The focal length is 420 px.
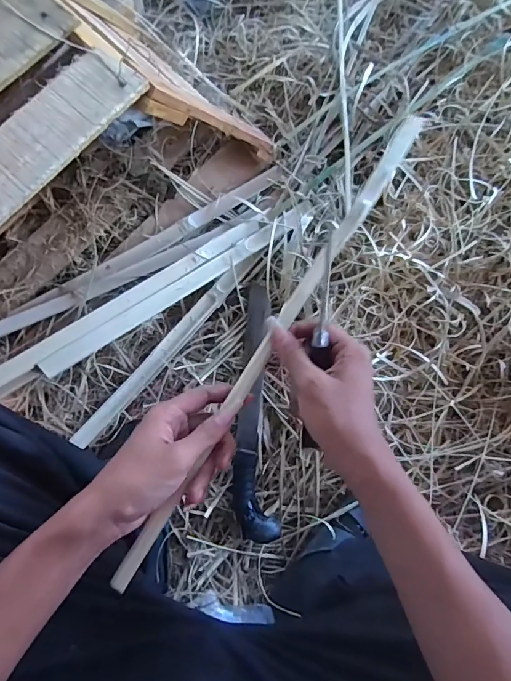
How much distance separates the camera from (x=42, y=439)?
37.3 centimetres

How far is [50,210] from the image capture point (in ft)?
2.28

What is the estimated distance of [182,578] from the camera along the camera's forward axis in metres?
0.60

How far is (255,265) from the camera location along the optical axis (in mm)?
700

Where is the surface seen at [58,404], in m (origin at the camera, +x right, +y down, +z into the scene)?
(-0.302, 0.098, 0.644)

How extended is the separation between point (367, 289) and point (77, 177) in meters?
0.50

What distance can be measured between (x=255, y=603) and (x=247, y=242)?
0.54 metres

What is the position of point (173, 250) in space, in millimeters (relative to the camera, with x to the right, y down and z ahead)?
(-133, -147, 687)

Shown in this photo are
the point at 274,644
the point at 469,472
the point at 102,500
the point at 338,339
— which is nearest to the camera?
the point at 102,500

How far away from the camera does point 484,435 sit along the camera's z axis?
2.000ft

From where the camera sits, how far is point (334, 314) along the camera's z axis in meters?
0.64

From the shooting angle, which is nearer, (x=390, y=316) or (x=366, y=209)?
(x=366, y=209)

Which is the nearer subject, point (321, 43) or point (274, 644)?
point (274, 644)

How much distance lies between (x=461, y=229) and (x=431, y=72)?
0.30 m

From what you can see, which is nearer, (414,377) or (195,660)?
(195,660)

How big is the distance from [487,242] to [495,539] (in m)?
0.43

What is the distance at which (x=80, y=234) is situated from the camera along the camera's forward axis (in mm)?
682

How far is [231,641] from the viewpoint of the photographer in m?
0.39

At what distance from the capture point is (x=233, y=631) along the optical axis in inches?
16.04

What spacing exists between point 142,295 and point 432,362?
446mm

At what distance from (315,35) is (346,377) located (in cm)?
69.4

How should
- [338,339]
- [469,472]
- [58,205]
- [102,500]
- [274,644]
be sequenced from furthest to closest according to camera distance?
1. [58,205]
2. [469,472]
3. [274,644]
4. [338,339]
5. [102,500]

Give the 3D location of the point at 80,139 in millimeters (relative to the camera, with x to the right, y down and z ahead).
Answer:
(-165, -189, 395)
